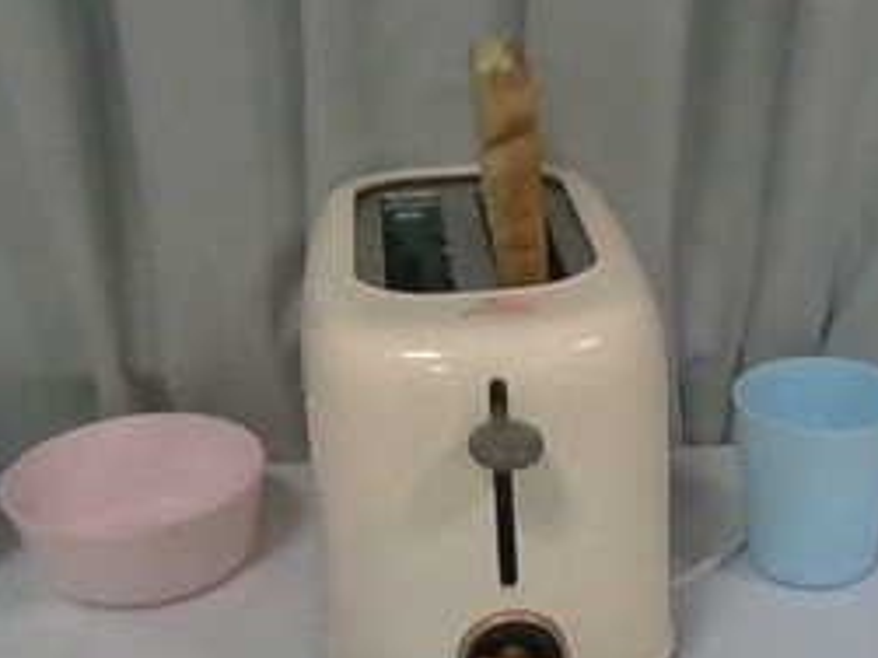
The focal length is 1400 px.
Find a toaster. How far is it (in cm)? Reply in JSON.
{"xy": [491, 421], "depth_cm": 45.7}
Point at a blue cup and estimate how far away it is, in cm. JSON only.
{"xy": [799, 400], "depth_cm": 63.3}
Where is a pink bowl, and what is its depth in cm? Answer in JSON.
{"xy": [141, 544], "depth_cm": 59.3}
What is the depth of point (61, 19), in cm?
57.9
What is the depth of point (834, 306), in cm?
68.5
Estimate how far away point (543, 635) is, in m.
0.50
